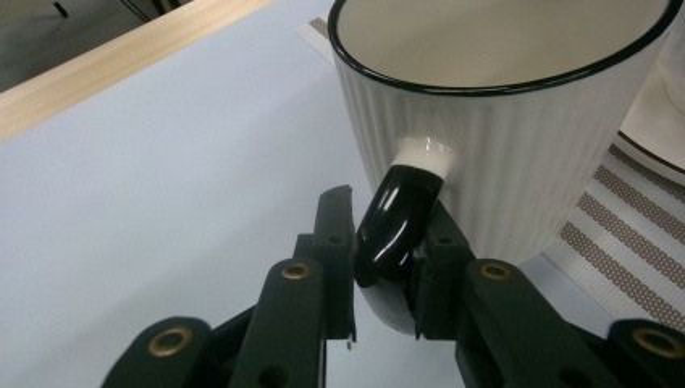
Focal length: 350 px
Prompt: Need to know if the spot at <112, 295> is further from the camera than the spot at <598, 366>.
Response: yep

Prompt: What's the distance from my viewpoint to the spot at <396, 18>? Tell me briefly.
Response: 12.5 centimeters.

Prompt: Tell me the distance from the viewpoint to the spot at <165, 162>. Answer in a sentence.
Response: The depth is 24.3 centimeters.

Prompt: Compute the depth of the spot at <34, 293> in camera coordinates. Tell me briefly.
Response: About 20.6 centimeters from the camera.

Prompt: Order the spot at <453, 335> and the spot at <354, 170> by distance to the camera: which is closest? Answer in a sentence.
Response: The closer one is the spot at <453, 335>.

